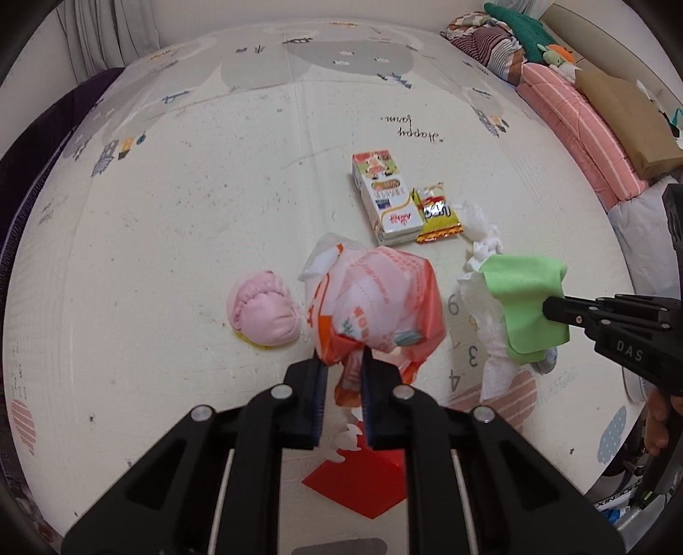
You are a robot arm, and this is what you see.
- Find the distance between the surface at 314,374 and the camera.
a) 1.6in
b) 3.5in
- b
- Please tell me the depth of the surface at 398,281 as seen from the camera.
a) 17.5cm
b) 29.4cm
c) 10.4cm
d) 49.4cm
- c
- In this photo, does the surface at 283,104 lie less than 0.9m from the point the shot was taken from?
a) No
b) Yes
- b
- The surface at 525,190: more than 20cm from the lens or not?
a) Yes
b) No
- a
